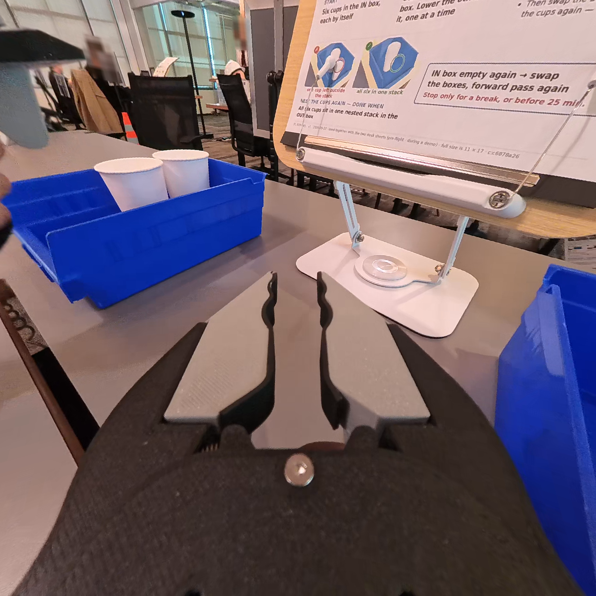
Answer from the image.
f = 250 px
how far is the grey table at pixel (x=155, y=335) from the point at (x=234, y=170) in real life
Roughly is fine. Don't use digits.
thirty centimetres
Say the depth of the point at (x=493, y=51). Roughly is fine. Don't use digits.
eighteen centimetres
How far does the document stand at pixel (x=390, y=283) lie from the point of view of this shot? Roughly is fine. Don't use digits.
thirty-four centimetres
